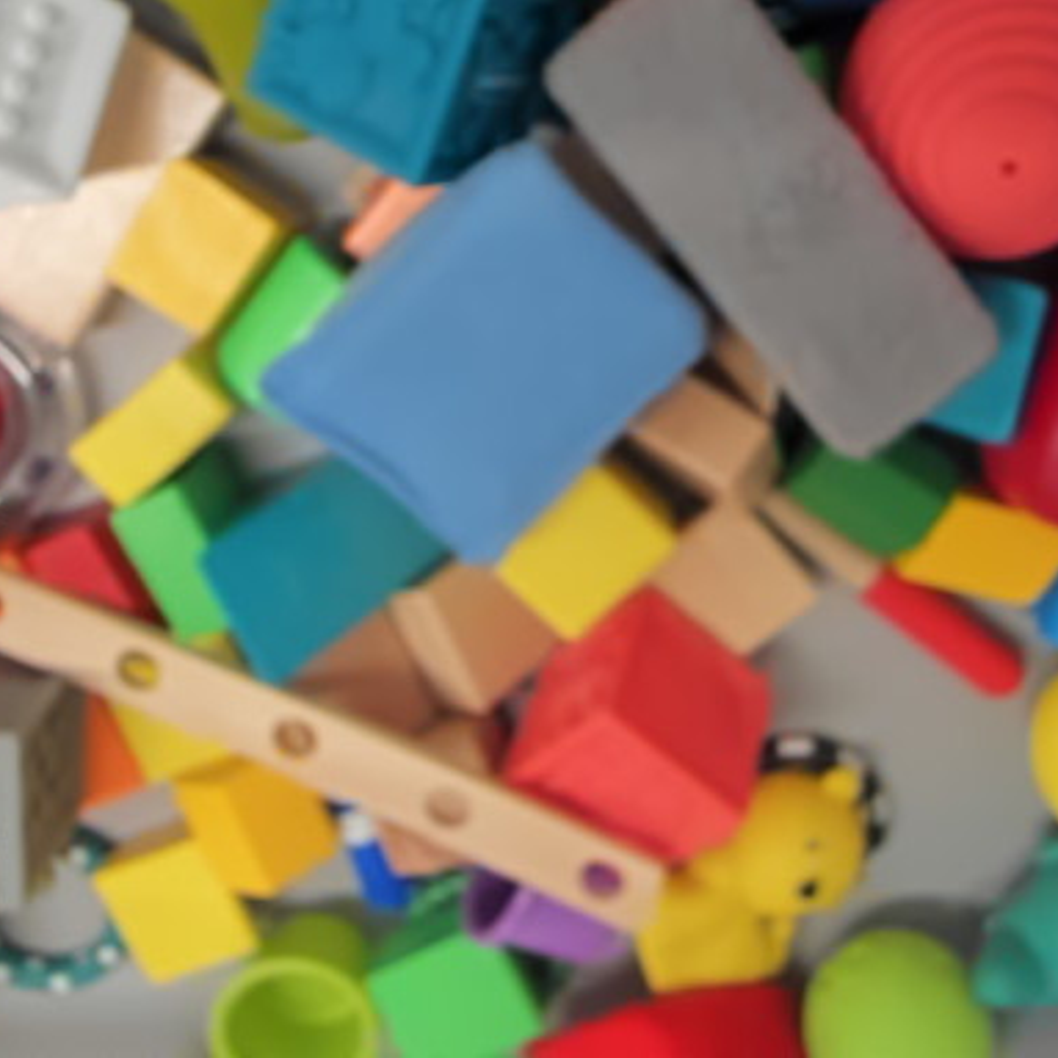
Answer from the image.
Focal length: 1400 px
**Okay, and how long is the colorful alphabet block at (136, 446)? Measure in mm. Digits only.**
47

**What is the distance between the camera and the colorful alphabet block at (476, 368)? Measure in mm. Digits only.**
356

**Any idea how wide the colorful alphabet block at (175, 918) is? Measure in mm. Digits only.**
40

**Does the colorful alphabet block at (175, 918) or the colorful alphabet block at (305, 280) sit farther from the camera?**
colorful alphabet block at (175, 918)

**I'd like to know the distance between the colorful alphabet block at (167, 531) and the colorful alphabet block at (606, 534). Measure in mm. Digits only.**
127

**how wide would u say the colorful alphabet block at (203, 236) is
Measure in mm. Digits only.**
35

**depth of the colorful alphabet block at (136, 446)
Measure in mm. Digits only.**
400

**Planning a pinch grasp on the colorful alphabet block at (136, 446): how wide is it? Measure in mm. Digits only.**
24

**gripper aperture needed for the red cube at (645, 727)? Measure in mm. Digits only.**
74

